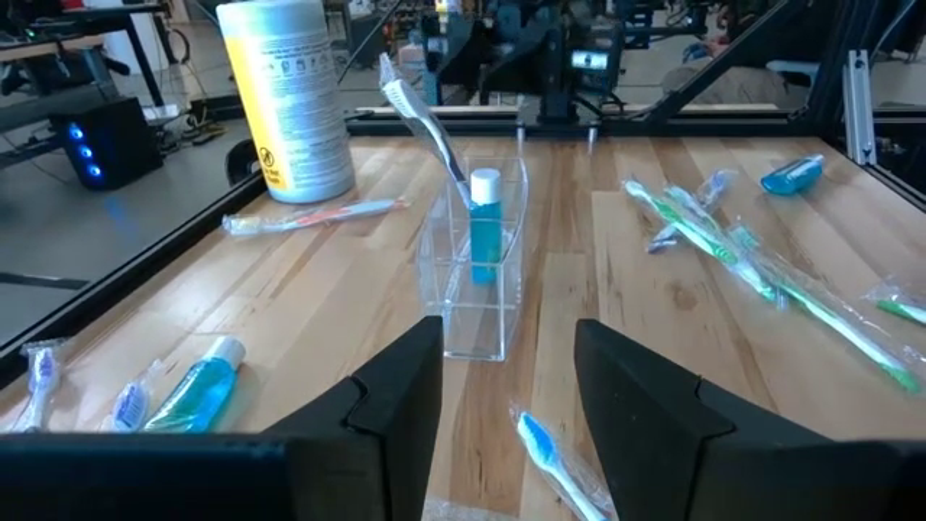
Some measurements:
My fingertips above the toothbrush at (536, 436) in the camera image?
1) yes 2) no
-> 1
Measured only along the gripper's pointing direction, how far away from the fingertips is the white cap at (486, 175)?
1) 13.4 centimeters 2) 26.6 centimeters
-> 2
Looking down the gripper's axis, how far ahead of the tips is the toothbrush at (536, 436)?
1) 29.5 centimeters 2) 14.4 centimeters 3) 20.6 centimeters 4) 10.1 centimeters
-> 4
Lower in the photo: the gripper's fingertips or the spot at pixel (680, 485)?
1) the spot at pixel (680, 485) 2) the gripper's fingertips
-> 1
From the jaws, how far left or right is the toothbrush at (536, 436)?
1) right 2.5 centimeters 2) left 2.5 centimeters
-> 1
